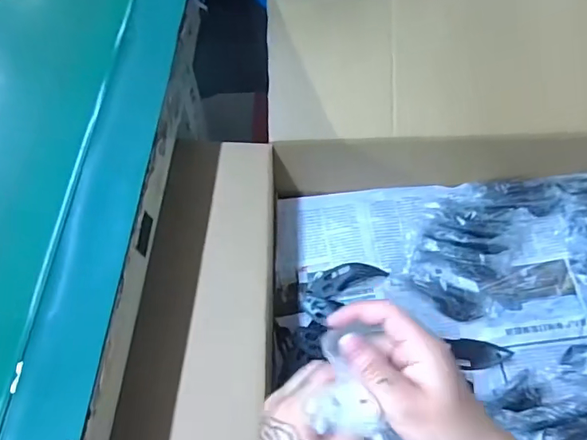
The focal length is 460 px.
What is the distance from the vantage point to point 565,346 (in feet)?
1.842

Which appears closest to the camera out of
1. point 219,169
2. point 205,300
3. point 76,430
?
point 76,430

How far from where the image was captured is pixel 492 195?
0.620m

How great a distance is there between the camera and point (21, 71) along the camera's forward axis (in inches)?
17.99

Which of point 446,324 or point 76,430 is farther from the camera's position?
point 446,324

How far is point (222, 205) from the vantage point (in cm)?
49.5

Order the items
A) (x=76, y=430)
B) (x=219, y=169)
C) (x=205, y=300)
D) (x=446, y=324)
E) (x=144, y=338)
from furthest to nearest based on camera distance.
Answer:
(x=446, y=324) → (x=219, y=169) → (x=205, y=300) → (x=144, y=338) → (x=76, y=430)

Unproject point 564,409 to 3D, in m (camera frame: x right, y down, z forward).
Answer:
(0.285, 0.200, 0.505)

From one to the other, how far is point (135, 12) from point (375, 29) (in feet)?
0.862

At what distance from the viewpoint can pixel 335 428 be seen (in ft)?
1.086

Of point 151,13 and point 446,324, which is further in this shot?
point 446,324

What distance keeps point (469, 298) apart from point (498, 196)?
0.481ft

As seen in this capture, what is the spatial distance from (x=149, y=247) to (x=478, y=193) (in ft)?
1.443

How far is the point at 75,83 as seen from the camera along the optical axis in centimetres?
50.9

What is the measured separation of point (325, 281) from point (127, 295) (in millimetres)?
307

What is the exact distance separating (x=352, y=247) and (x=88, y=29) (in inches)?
16.33

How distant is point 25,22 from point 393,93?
0.407 meters

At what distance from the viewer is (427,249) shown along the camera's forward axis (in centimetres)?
60.0

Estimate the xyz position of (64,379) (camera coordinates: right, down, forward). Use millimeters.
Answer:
(-148, 103, 288)

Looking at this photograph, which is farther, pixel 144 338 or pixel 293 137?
pixel 293 137

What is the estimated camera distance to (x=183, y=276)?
442mm

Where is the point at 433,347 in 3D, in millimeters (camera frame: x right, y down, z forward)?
(94, 86, 318)

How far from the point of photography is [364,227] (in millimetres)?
633
